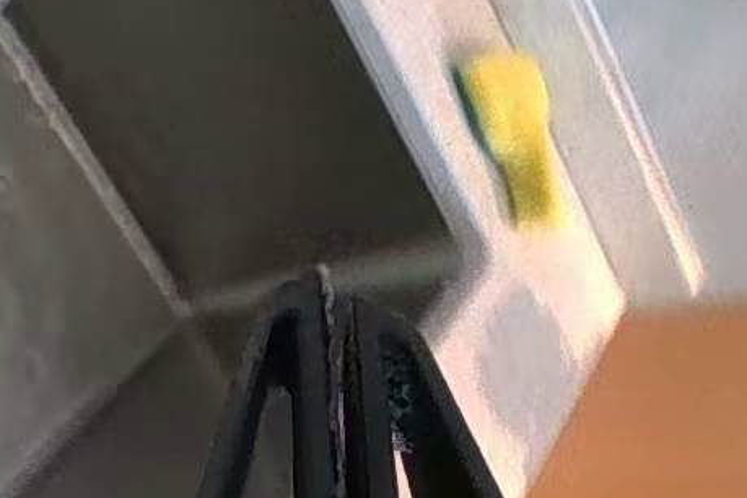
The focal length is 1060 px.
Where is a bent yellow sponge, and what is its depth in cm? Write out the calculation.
Location: (515, 132)
Endpoints: (490, 50), (545, 229)
Size in pixels = √((545 − 490)² + (229 − 50)²) = 187 px
Physical size ≈ 9.8 cm
Depth = focal length × physical size / size in pixels = 1060 × 9.8 / 187 = 55.6 cm
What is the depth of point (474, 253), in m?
0.55
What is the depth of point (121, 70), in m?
0.59
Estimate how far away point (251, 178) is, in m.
0.59
